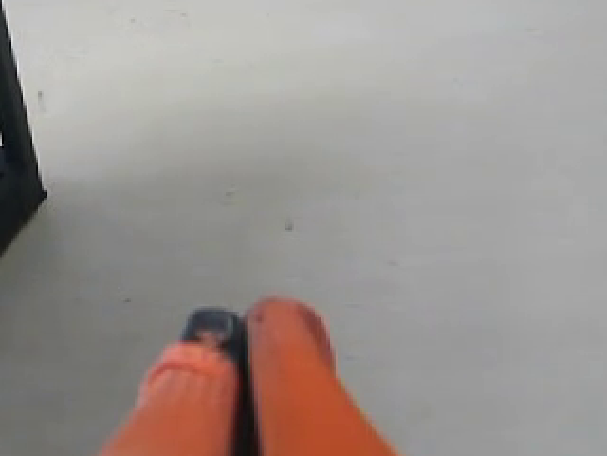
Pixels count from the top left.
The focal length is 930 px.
Prompt: I'd like to know the distance between the surface at [25, 398] and the surface at [458, 314]. A rough figure will do.
Response: Approximately 7 in.

Prompt: Can you tell me whether the surface at [306, 261] or the surface at [215, 411] is closer to the camera?
Response: I'd say the surface at [215, 411].

Prompt: Tell me the distance from the camera to the surface at [446, 249]. A rough figure will do.
Response: Around 16 in.

Prompt: Distance from the surface at [446, 249] to the surface at [450, 289]? A rough figure will do.
Response: Looks like 1 in.

Prompt: Determine whether the surface at [450, 289] is positioned at a distance of less than 10 in from the camera.
Response: no

Prompt: Along the viewing direction, how far away is the surface at [71, 200]? A rough figure will do.
Response: That's 18 in.

